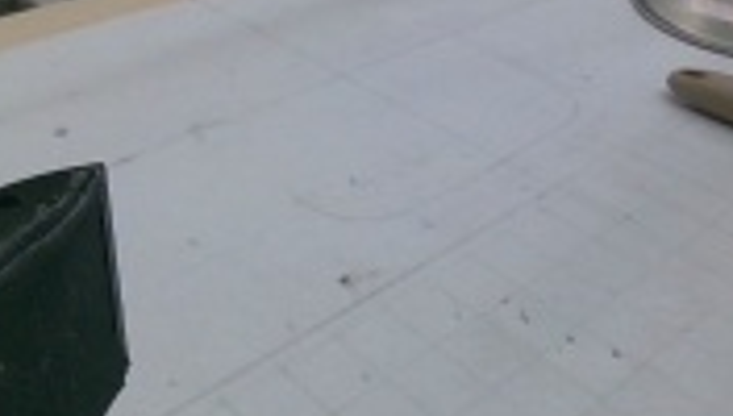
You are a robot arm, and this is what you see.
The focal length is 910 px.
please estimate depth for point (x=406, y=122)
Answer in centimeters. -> Roughly 38.9 centimeters from the viewpoint.
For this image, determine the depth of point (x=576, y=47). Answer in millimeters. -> Its depth is about 450 millimeters.
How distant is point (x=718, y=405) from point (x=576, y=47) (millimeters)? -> The distance is about 240 millimeters.
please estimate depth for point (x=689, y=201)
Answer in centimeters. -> Close to 33.7 centimeters.
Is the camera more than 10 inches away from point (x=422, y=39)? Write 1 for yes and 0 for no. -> 1
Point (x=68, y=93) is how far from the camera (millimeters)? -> About 414 millimeters from the camera.
